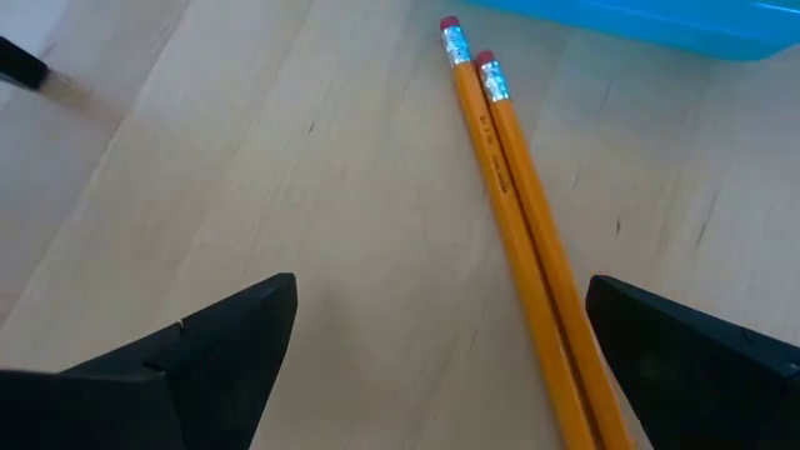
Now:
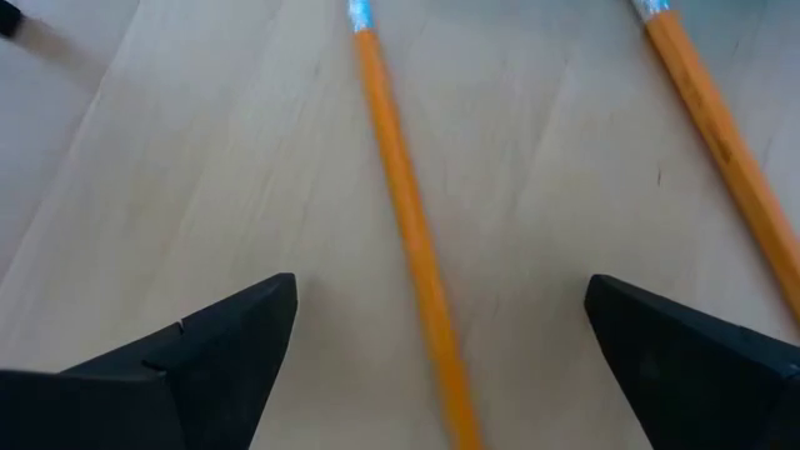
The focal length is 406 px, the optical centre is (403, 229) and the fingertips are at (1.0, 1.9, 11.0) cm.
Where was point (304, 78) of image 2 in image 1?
[299, 134]
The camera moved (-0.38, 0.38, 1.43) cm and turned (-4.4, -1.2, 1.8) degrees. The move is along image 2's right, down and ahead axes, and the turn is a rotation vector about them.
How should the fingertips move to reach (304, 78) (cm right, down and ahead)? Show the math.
Same point in image 1: (299, 134)
Lens distortion: small
Without the rotation = (299, 134) rotated by (4.4, 1.2, -1.8) degrees = (302, 104)
Shift in y = 104 - 78 = 26 px
Pixels from centre = 104 - 229 = -125 px
Depth = (focal length * move down - pixels from centre * move ahead) / shift = (406 * 0.38 - (-125) * 1.43) / 26 = (154.28 - (-178.75)) / 26 = 333.03 / 26 = 12.8 cm
Right of the camera = (x - centre x) * depth / focal length = (304 - 403) * 12.8 / 406 = -3.1 cm
Down from the camera = (y - centre y) * depth / focal length = (78 - 229) * 12.8 / 406 = -4.8 cm
From the fingertips = (right, down, depth) - fingertips = (-3.1, -4.8, 12.8) - (1.0, 1.9, 11.0) = (-4.1, -6.7, 1.8) cm
Between the fingers? no
